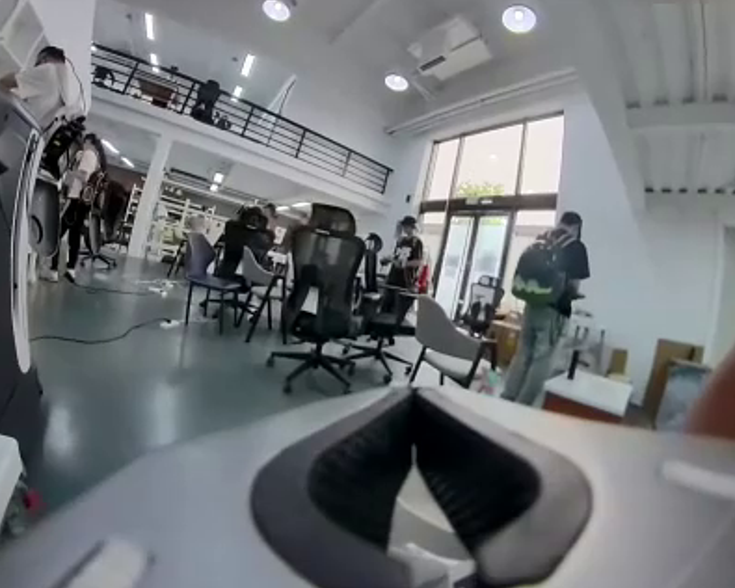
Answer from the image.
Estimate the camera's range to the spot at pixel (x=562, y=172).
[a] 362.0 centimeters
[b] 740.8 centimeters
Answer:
[a] 362.0 centimeters
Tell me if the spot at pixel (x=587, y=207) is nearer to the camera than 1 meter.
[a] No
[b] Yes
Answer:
[a] No
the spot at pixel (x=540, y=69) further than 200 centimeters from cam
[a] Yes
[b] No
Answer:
[a] Yes
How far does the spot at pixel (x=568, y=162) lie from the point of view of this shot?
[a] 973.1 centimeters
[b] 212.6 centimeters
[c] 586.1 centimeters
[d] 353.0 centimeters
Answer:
[d] 353.0 centimeters
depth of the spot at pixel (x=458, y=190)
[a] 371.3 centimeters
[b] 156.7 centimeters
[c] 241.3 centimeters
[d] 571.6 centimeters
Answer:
[d] 571.6 centimeters
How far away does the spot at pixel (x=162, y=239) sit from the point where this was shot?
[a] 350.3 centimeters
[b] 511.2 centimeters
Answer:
[b] 511.2 centimeters
